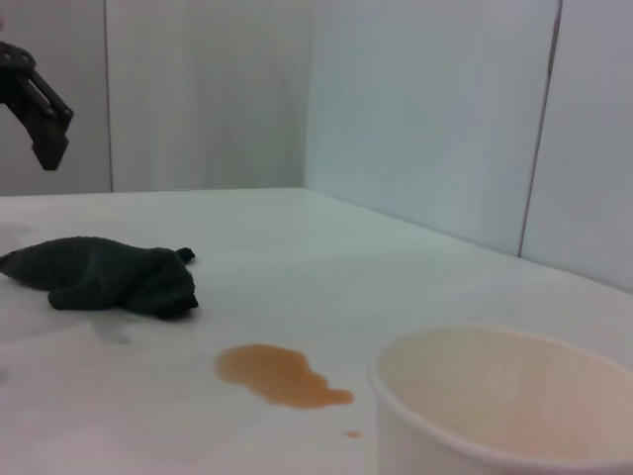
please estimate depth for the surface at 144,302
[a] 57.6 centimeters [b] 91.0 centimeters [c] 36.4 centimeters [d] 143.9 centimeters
c
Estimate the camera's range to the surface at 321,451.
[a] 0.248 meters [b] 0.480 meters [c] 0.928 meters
a
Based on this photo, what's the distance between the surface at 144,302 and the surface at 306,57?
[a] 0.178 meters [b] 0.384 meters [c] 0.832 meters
c
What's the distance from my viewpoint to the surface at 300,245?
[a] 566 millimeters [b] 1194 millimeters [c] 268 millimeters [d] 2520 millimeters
a
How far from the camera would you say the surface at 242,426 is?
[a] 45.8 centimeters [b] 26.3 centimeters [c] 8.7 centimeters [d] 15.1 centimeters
b
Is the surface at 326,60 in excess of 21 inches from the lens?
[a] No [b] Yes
b
